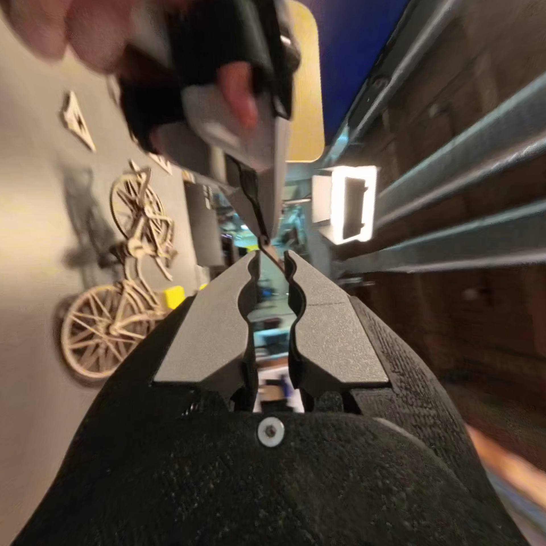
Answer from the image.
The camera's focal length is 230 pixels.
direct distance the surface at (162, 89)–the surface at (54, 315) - 0.15 m.
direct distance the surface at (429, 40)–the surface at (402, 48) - 1.41 m.
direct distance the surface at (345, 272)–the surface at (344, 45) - 3.91 m.
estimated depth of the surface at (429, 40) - 2.19 m.
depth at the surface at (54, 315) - 0.14 m.
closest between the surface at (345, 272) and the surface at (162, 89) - The surface at (162, 89).
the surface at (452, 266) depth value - 2.32 m.
